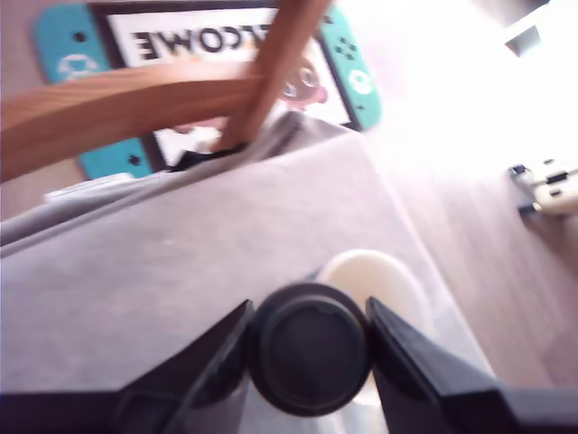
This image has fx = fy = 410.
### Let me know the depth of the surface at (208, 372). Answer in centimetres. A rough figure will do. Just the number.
9

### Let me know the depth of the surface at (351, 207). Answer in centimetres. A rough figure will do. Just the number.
34

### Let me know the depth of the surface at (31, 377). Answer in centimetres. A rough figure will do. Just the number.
21

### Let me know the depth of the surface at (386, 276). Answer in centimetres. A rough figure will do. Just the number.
26

